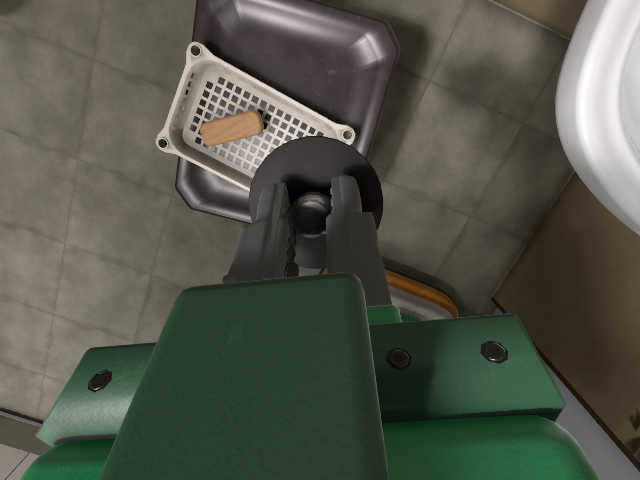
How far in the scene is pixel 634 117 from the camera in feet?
1.207

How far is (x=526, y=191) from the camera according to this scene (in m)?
1.049

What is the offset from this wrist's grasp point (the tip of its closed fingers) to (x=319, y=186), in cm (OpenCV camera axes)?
(0.3, -1.0, 0.4)

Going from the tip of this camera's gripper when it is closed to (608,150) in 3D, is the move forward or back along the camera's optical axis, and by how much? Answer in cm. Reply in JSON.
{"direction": "forward", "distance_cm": 11.6}

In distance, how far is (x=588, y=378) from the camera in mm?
752

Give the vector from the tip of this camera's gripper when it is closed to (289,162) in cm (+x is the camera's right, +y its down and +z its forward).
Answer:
(-1.1, -2.1, 0.4)

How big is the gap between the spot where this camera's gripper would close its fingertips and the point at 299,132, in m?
0.432

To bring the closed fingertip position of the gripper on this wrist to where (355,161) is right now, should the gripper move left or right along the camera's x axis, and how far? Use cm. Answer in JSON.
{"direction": "right", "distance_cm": 2.0}

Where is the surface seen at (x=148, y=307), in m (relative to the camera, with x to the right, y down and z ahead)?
(-0.606, 0.239, 1.231)

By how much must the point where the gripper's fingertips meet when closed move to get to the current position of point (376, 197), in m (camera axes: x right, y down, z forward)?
(0.030, -0.005, 0.008)

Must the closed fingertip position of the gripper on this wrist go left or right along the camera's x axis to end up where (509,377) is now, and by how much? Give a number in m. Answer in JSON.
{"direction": "right", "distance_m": 0.037}

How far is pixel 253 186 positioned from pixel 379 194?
60 mm

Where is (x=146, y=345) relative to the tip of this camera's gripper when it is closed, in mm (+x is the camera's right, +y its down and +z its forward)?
(-35, 39, -80)

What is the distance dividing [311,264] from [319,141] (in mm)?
61

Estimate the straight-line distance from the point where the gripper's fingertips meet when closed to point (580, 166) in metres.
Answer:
0.266

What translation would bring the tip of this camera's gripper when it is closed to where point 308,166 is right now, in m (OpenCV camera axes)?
(-0.002, -0.019, 0.002)

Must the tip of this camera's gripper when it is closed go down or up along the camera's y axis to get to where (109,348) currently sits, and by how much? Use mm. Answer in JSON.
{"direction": "down", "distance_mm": 40}

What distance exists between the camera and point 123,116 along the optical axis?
101.7 centimetres

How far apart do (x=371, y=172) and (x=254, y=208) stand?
2.32 inches

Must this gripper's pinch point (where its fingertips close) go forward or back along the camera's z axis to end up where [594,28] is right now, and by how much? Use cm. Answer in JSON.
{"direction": "forward", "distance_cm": 9.3}
